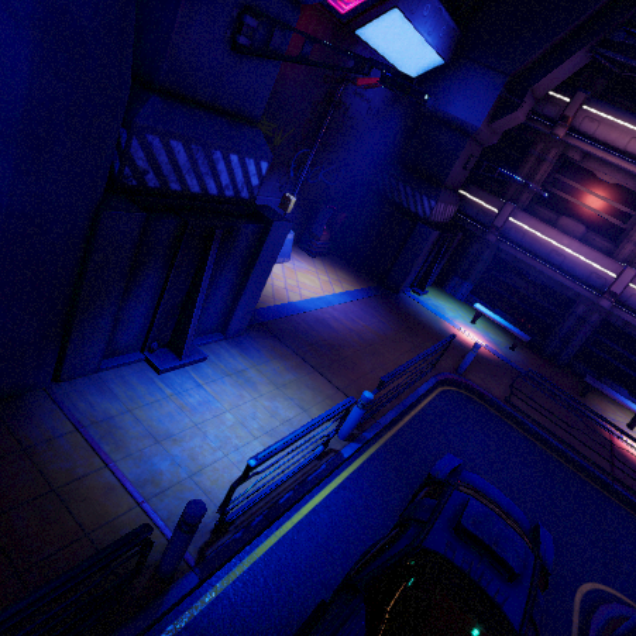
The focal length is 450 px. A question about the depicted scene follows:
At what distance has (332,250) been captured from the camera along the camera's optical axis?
60.8 ft

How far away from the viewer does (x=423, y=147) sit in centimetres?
1691

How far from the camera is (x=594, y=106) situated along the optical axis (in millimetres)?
16277

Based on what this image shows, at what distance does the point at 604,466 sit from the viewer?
40.8ft

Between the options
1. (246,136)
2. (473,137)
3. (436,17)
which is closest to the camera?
(246,136)

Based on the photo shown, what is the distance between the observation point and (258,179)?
838cm

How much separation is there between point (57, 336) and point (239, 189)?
3.84 metres

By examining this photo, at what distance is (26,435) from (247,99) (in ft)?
19.2

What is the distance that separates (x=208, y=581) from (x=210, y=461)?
164cm

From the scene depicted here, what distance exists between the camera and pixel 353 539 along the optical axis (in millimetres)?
6879

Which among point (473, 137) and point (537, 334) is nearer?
point (473, 137)

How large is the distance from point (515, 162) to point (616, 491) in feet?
44.2

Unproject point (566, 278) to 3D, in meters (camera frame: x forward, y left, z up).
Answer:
(17.90, -10.05, 1.61)

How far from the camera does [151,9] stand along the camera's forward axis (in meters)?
5.95

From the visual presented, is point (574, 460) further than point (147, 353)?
Yes

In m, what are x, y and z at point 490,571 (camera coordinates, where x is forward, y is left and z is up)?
(5.07, -1.94, -2.85)

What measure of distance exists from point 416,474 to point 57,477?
20.2 ft

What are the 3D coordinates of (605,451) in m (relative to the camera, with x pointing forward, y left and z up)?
(13.30, -8.61, -3.99)

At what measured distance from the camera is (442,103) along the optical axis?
627 inches

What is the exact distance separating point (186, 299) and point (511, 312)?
16471mm

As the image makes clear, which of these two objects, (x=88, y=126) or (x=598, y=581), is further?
(x=598, y=581)

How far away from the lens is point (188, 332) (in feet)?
26.1

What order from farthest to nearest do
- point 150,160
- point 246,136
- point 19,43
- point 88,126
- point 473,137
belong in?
point 473,137 > point 246,136 > point 150,160 > point 88,126 > point 19,43
